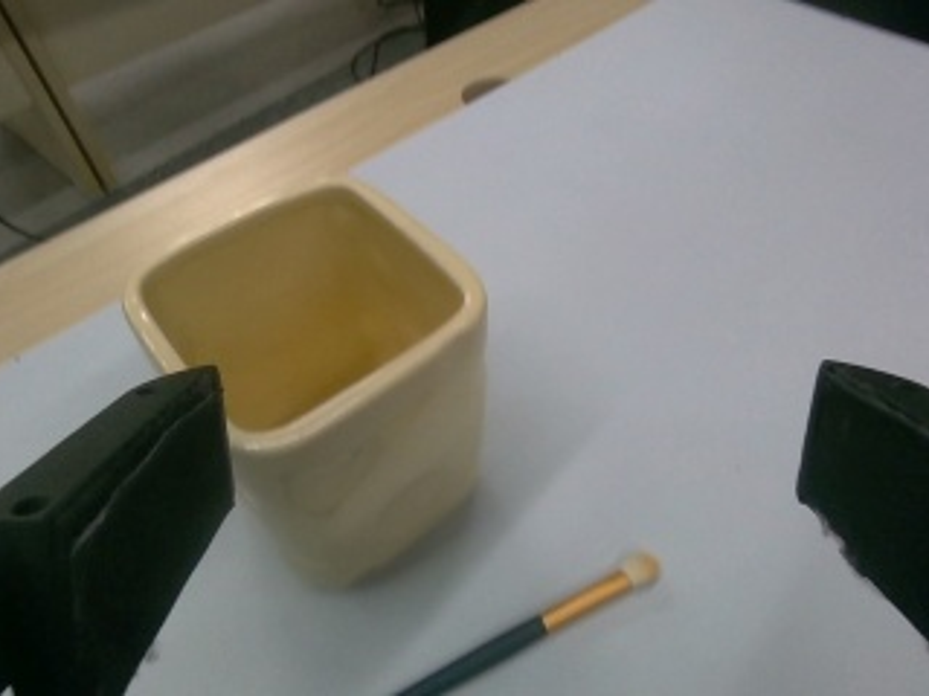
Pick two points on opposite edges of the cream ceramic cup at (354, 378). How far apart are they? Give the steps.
True size ≈ 12.6 cm
Edge pixels: (249, 216), (443, 516)
Size in the image = sqrt((443 - 249)^2 + (516 - 216)^2) = 357 px
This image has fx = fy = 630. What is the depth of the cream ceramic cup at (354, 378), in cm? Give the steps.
Depth = focal length * true size / size in the image = 630 * 12.6 / 357 = 22.2 cm
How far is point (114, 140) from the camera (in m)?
1.481
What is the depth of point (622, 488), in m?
0.255
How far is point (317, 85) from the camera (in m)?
1.746
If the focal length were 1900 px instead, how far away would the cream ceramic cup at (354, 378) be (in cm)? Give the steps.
Depth = focal length * true size / size in the image = 1900 * 12.6 / 357 = 67.1 cm
